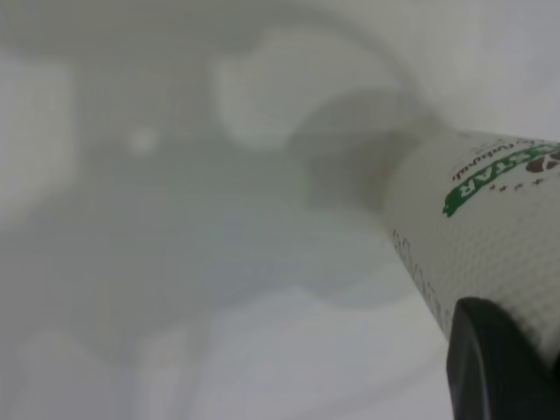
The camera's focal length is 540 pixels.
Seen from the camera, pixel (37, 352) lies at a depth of 216 millimetres.
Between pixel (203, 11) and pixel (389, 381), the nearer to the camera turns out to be pixel (203, 11).
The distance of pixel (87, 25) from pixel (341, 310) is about 158 millimetres.
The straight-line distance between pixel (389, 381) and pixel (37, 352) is 159 millimetres.
